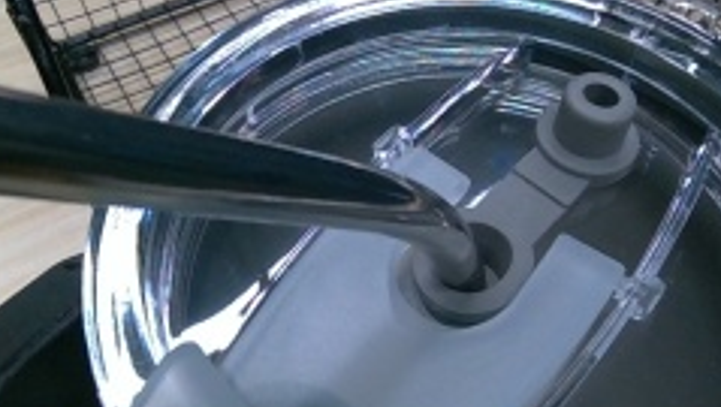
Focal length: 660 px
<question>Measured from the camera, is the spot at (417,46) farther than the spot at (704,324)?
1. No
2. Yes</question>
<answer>2</answer>
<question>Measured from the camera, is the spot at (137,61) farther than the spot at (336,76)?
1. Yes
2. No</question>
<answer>1</answer>
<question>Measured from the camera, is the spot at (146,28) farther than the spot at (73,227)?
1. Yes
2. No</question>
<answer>1</answer>
